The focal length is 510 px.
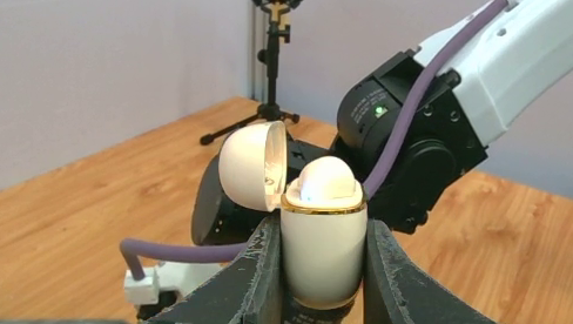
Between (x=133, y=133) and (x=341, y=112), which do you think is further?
(x=133, y=133)

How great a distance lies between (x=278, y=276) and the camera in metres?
0.119

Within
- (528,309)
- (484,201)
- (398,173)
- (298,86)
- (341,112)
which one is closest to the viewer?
(398,173)

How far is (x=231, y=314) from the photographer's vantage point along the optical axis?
0.082m

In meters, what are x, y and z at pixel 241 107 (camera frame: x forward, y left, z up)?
(1.015, 0.087, 0.107)

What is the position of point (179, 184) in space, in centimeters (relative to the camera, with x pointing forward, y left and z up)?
(74.0, 15.2, -3.3)

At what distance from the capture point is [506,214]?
2.293 feet

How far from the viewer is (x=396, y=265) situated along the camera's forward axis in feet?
0.344

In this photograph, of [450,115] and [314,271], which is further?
[450,115]

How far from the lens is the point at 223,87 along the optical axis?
1026mm

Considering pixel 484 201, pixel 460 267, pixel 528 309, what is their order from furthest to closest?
pixel 484 201 → pixel 460 267 → pixel 528 309

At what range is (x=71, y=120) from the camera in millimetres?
771

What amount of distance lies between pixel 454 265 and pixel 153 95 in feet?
1.861

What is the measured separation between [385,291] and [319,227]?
0.032m

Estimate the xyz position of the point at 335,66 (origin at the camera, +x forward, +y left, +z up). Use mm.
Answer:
(970, -95, 182)

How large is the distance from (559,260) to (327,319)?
42.8 centimetres

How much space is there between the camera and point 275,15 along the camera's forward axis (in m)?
0.788

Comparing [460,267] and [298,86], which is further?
[298,86]

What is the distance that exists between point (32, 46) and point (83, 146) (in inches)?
6.68

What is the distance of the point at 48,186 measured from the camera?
0.729m

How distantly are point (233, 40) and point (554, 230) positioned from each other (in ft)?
2.196

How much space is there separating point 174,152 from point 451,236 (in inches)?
17.64

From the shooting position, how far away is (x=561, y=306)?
53.4 centimetres
